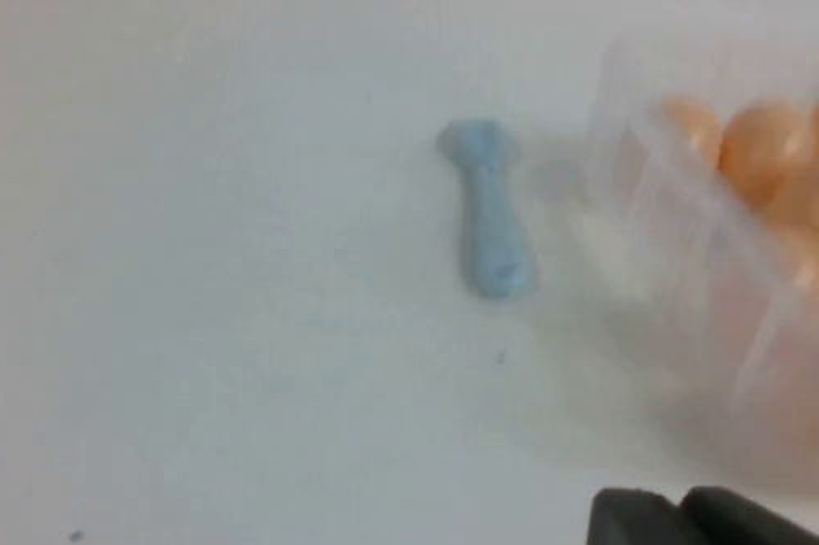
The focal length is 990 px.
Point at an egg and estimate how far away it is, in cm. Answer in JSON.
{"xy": [693, 118], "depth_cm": 43.4}
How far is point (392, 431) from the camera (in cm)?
34.3
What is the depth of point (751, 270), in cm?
36.5
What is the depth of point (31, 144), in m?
0.487
